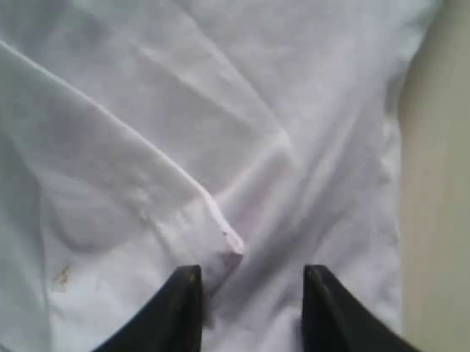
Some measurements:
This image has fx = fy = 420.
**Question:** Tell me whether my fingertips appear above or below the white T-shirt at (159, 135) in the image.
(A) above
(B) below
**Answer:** (B)

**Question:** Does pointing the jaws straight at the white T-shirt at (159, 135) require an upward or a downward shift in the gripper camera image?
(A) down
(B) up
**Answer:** (B)

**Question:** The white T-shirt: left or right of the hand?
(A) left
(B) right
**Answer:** (A)

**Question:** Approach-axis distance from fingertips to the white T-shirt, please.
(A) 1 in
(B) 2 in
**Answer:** (A)

